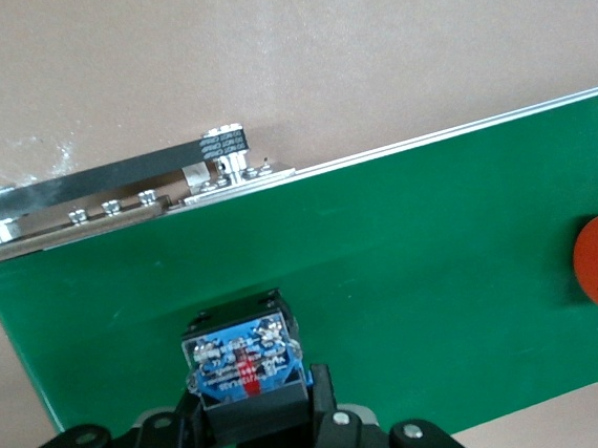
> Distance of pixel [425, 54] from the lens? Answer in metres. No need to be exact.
Around 0.24 m.
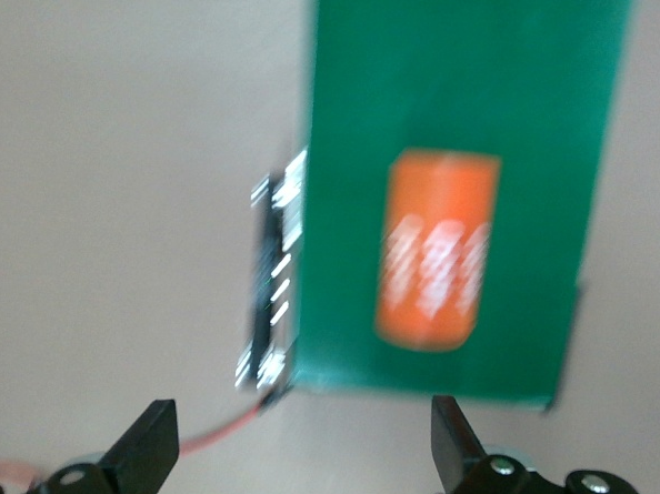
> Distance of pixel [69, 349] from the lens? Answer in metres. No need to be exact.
Around 0.33 m.
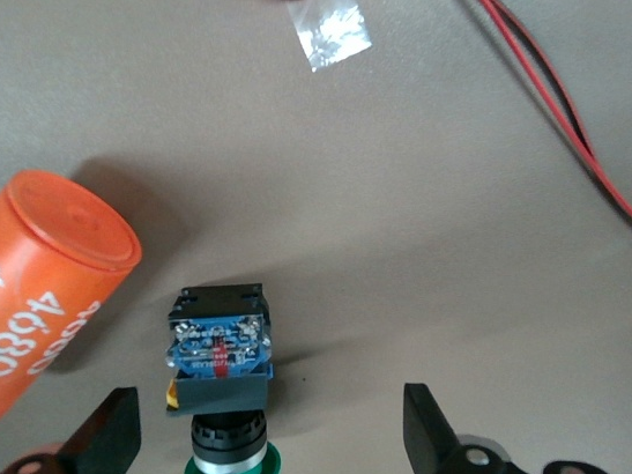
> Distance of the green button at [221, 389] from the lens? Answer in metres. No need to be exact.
Around 0.16 m.
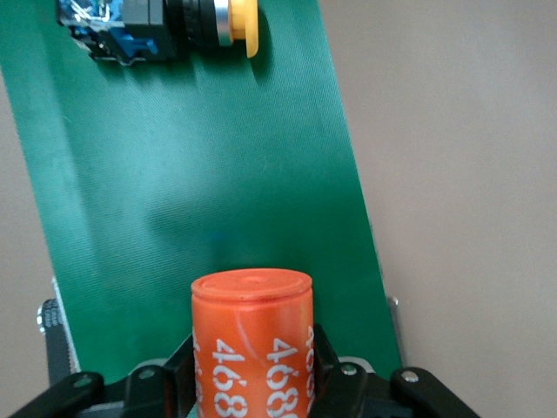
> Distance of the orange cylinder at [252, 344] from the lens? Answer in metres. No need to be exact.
Around 0.11 m.
